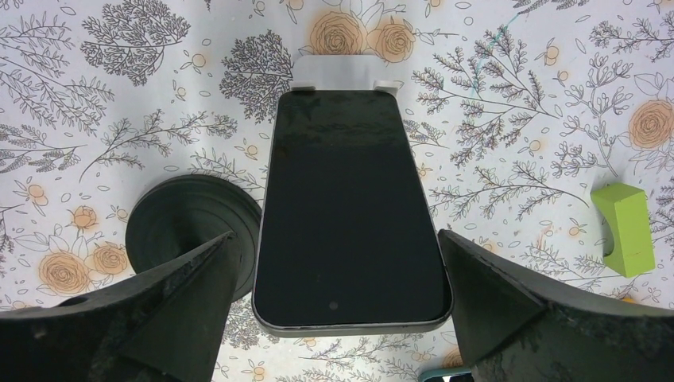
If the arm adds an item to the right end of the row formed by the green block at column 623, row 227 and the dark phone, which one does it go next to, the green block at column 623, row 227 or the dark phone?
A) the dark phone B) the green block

B

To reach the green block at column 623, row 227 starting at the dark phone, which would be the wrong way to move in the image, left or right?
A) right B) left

B

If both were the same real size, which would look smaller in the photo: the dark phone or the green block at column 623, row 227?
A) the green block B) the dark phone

A

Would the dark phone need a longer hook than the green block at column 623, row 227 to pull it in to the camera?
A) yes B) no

B

